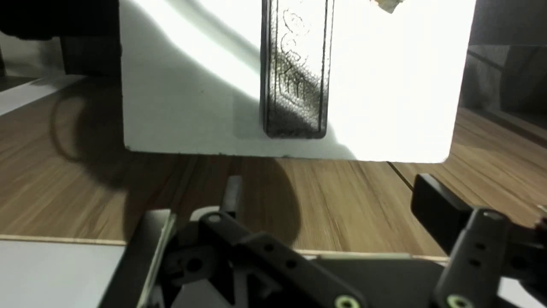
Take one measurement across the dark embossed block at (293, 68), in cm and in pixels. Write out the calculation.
True span ≈ 5.8 cm
Opposite edges: (260, 67), (329, 70)
Span in the image = √((329 - 260)² + (70 - 67)²) = 69 px
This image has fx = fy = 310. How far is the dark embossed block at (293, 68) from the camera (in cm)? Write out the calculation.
Distance from the camera = focal length × true span / span in the image = 310 × 5.8 / 69 = 26.1 cm
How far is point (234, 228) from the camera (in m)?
0.108
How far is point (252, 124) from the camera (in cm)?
27.9
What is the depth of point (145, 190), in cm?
52.3
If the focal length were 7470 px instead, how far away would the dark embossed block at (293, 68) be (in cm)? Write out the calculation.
Distance from the camera = focal length × true span / span in the image = 7470 × 5.8 / 69 = 627.9 cm
